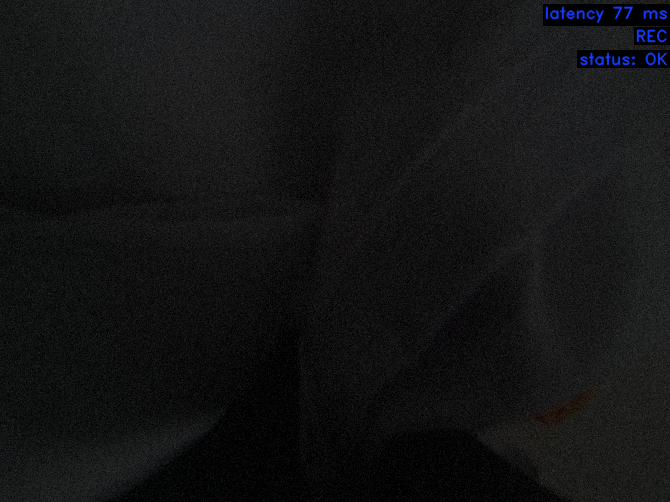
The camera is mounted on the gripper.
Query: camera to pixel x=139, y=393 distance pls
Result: 9.3 centimeters
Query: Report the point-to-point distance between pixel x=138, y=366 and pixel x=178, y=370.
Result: 0.7 centimeters
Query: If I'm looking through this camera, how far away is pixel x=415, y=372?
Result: 8.4 centimeters
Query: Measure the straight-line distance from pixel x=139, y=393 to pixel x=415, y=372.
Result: 4.9 centimeters
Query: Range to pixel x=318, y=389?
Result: 8.5 centimeters
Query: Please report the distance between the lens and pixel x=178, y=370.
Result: 9.4 centimeters
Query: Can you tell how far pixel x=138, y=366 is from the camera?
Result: 9.2 centimeters
